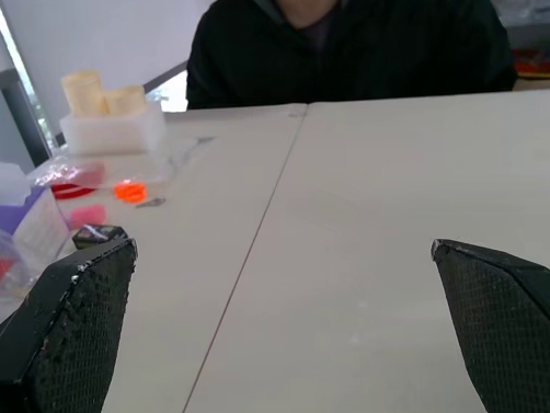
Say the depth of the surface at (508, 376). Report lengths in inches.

3.0 inches

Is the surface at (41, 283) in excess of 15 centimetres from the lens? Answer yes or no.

no

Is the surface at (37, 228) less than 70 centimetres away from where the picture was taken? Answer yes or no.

yes

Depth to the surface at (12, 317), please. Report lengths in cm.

6.2 centimetres

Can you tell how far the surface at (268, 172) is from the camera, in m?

0.506 metres

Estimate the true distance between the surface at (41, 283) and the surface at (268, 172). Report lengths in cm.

44.1 centimetres

